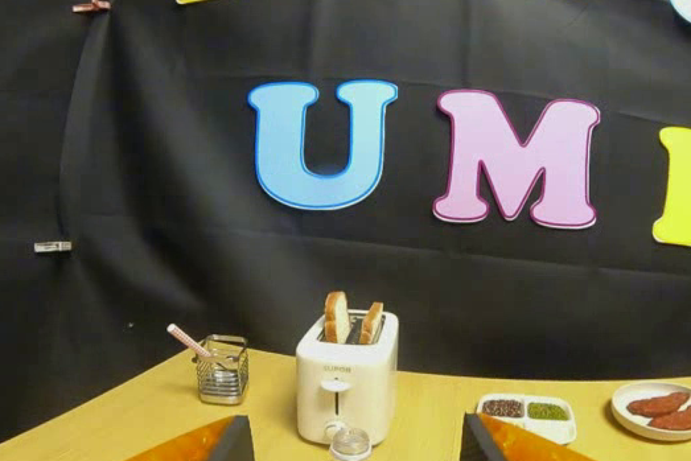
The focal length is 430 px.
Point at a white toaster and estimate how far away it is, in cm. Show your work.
Pixel: (346, 374)
Opposite edges: (298, 376), (394, 378)
Apparent span = sqrt((394 - 298)^2 + (378 - 376)^2) = 96 px
True span: about 11.8 cm
Distance = focal length * true span / apparent span = 430 * 11.8 / 96 = 52.9 cm
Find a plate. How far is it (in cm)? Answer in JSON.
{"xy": [640, 390], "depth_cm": 61.9}
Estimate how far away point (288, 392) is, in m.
0.686
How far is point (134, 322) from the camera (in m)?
0.929
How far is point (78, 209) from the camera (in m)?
0.917
